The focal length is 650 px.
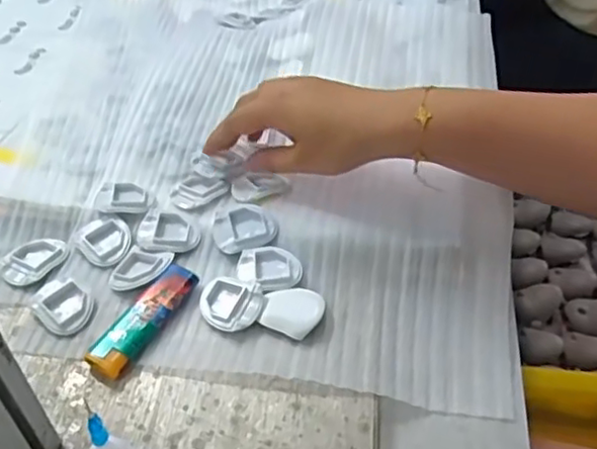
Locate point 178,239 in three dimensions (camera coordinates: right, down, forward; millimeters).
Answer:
(-77, 9, 423)

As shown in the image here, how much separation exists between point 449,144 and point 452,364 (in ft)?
0.422

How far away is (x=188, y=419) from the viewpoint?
34.3 cm

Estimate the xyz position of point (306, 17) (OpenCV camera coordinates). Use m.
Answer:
(0.007, -0.187, 0.592)

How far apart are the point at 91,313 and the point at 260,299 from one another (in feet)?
0.332

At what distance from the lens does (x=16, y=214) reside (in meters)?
0.454

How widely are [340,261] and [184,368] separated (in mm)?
115

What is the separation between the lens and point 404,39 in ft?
1.912

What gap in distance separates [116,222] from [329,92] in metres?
0.164

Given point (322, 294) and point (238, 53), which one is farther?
point (238, 53)

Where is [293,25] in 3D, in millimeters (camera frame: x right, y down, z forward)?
(-4, -178, 585)

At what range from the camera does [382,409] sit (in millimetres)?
354

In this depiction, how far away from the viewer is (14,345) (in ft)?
1.245

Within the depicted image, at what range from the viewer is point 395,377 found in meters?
0.363

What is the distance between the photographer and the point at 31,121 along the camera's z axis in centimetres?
52.6

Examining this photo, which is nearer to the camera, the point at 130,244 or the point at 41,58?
the point at 130,244

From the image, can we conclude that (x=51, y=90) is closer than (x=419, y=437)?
No

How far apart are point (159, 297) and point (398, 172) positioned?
174mm

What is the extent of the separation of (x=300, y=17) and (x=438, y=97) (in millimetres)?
241

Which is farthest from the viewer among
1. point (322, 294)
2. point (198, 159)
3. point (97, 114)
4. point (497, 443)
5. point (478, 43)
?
point (478, 43)

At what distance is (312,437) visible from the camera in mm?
335

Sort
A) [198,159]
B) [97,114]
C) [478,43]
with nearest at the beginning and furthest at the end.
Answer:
[198,159], [97,114], [478,43]

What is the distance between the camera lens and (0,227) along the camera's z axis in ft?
1.481
